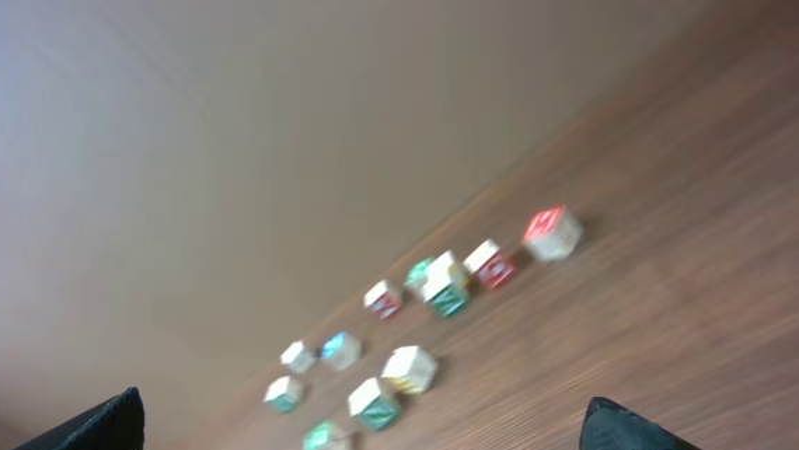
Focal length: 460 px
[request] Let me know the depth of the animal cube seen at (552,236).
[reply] 38.1 centimetres
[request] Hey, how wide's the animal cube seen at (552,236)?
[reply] 4.6 centimetres
